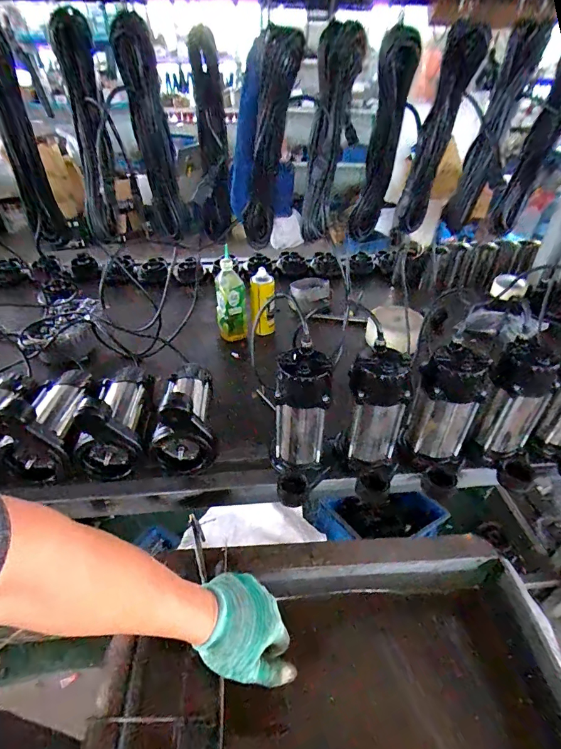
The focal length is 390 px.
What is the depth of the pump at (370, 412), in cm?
67.5
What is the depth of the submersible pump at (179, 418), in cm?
75.4
